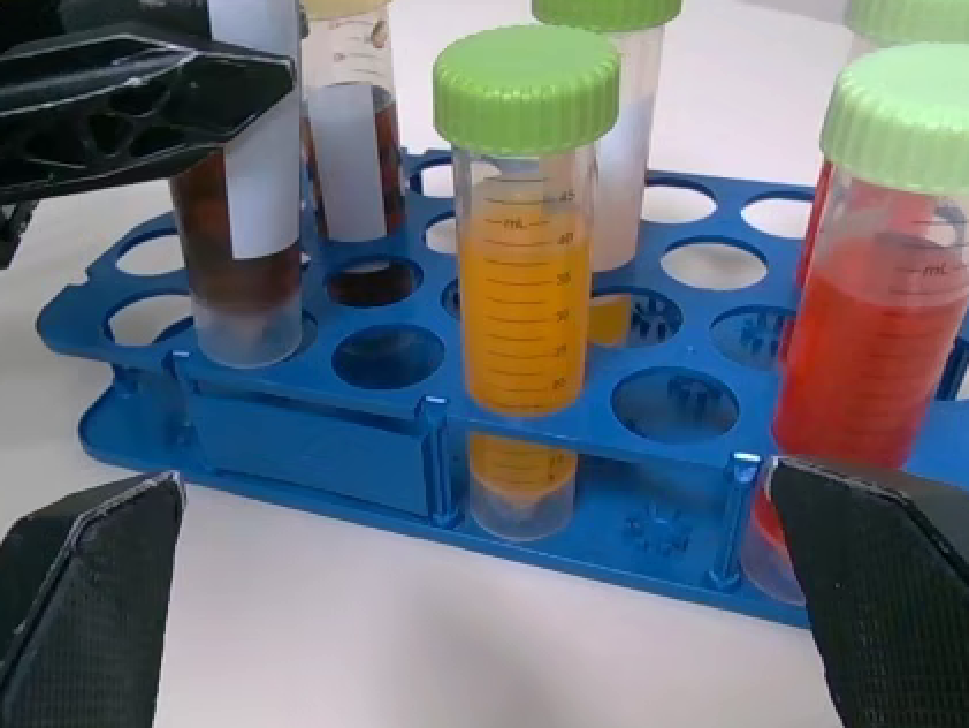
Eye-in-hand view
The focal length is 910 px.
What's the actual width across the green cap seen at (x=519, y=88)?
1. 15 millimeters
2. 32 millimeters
2.
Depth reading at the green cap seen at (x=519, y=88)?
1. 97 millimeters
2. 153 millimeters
2.
